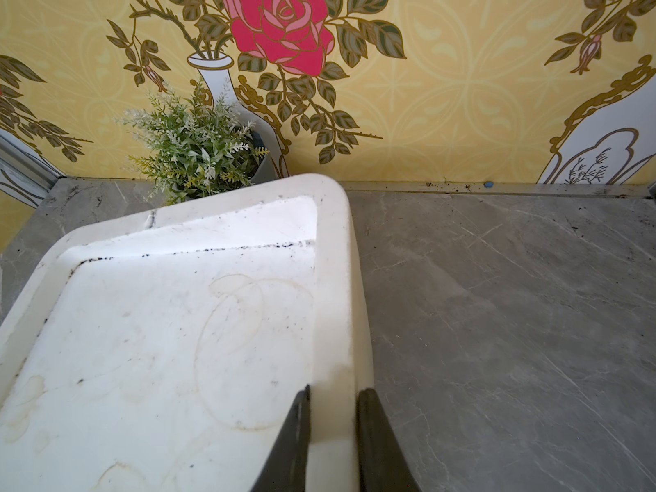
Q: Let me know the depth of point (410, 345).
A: Looks like 34.8cm.
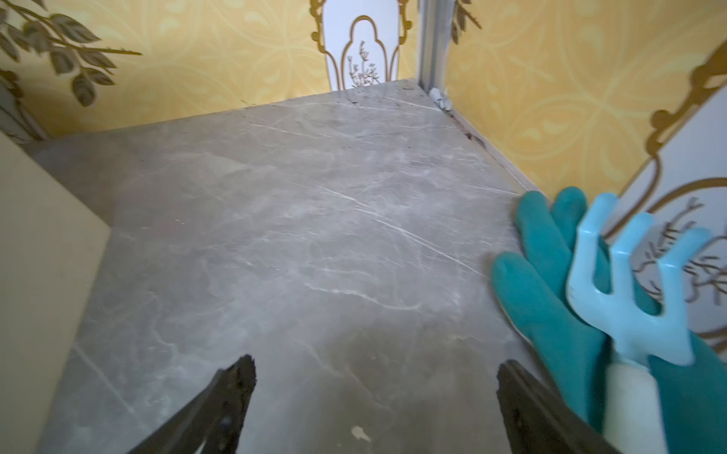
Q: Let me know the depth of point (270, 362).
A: Looks like 16.2cm.
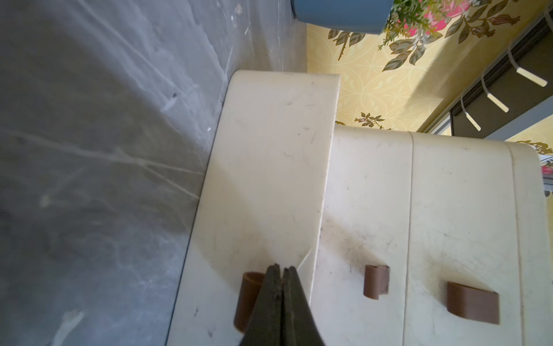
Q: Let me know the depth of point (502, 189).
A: Looks like 16.1cm.
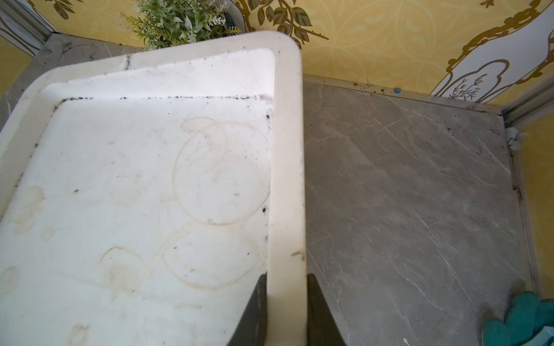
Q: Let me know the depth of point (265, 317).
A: Looks like 7.3cm.
